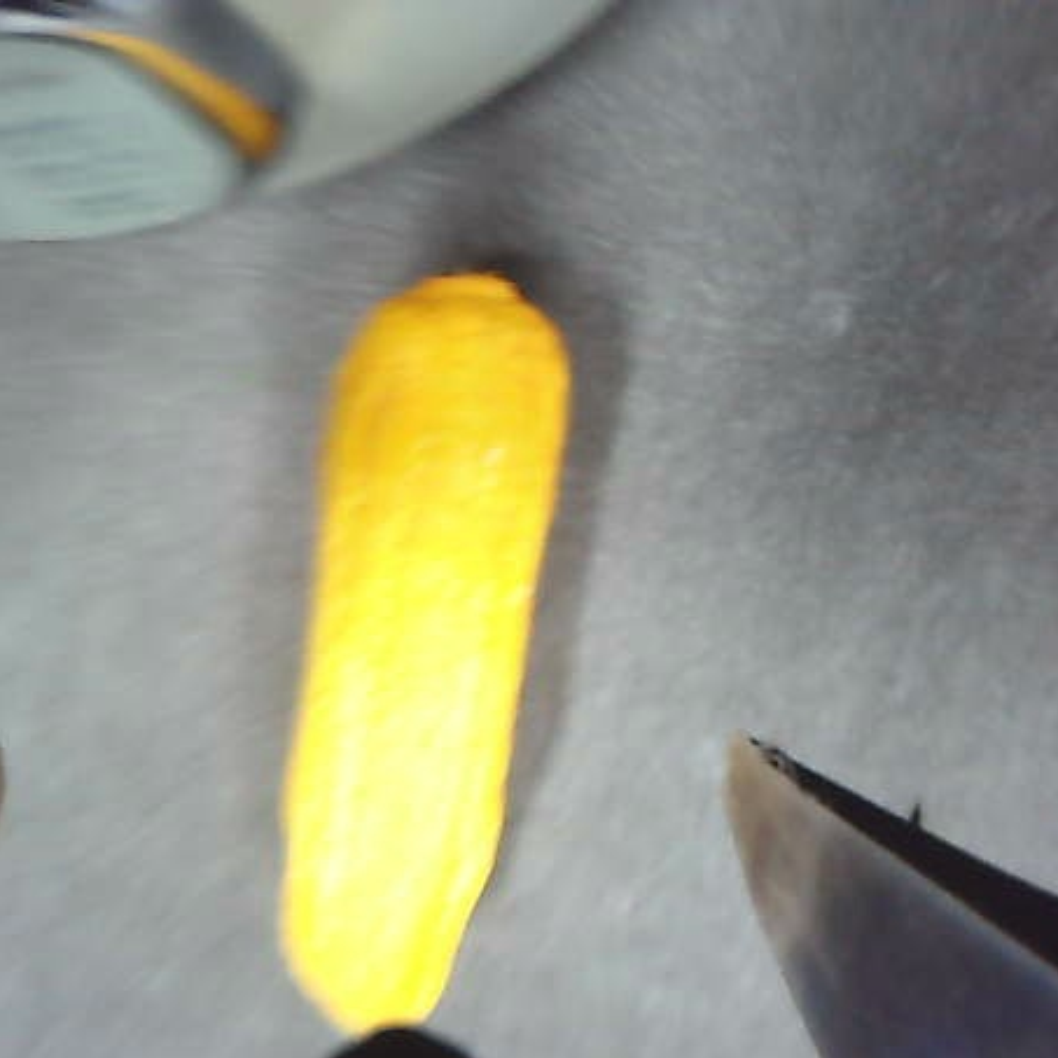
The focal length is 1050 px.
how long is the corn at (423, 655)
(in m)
roughly 0.135 meters

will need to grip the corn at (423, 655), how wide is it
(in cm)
roughly 3.8 centimeters

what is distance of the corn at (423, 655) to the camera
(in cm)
roughly 17.5 centimeters

